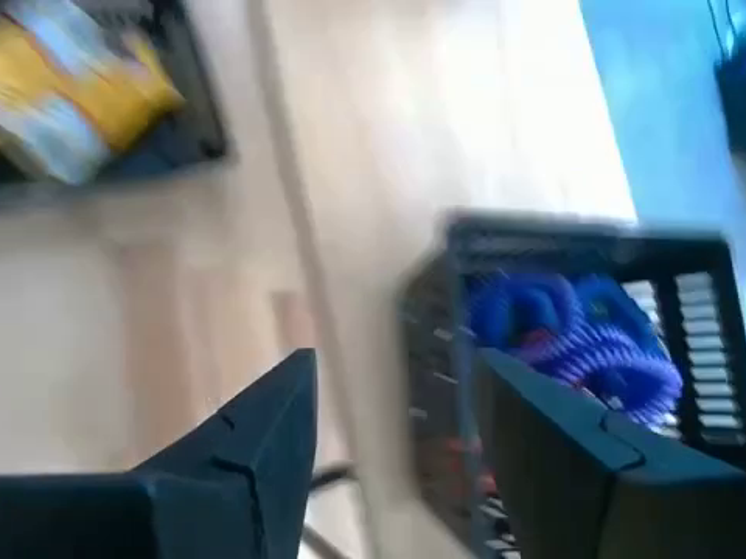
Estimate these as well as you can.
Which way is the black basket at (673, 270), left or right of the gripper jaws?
Right for the black basket at (673, 270).
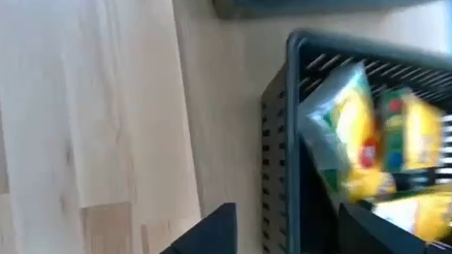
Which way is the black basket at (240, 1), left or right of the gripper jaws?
Left for the black basket at (240, 1).
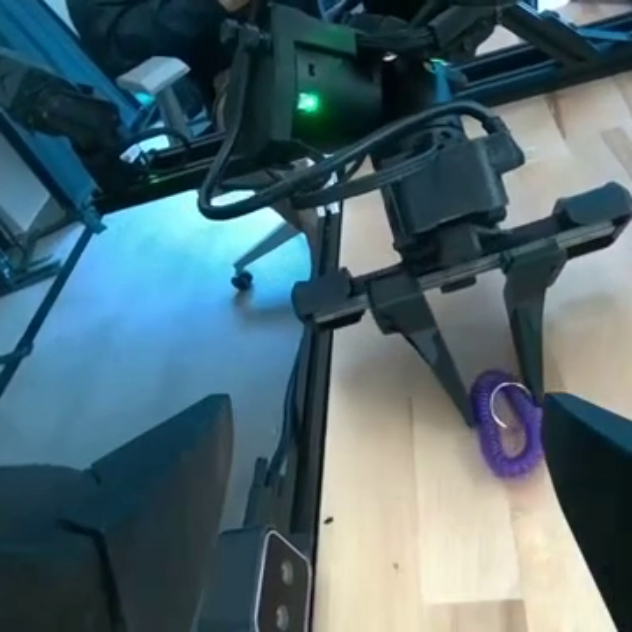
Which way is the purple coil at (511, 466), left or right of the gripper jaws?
Right for the purple coil at (511, 466).
